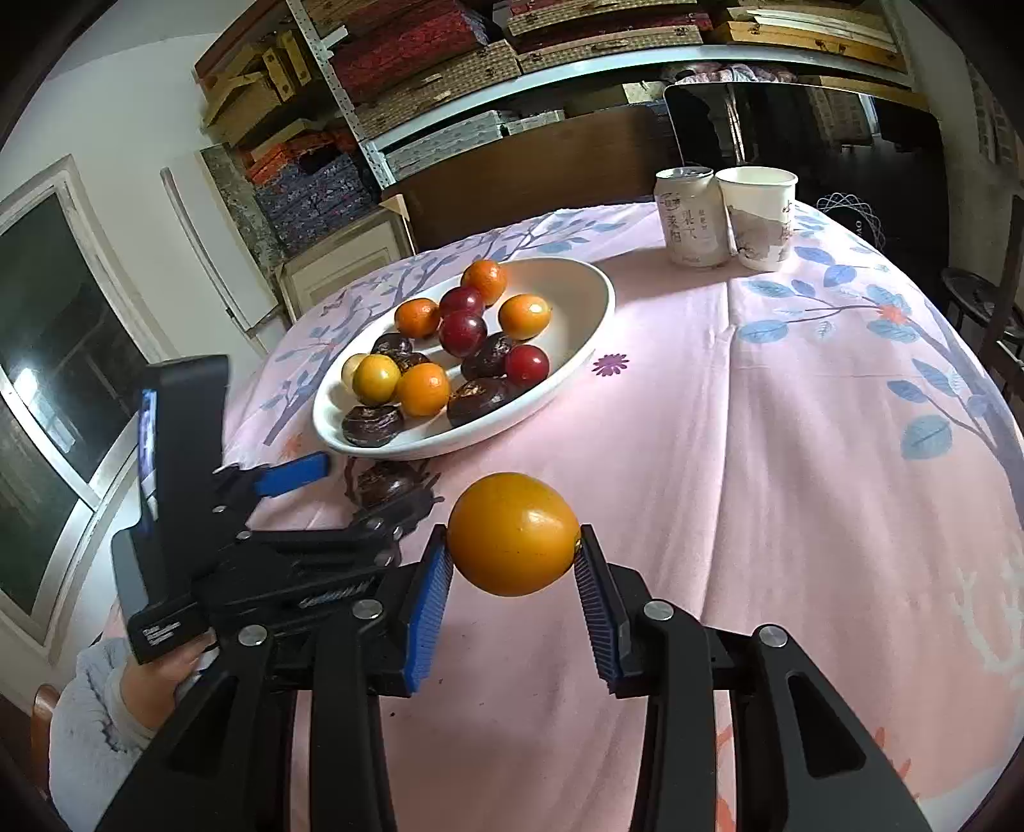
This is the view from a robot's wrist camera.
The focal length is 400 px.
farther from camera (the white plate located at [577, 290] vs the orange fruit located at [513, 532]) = white plate
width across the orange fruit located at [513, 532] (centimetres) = 3.6
